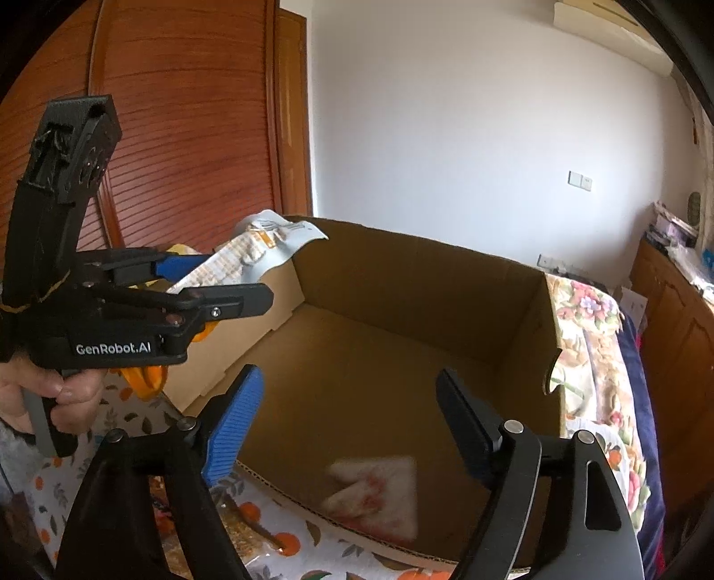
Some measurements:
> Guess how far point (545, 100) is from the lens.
98.8 cm
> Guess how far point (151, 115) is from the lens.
49.2 cm
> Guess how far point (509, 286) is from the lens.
22.1 cm
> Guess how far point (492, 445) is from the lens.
6.4 cm
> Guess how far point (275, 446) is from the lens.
20.4 cm
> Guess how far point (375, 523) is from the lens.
14.9 cm
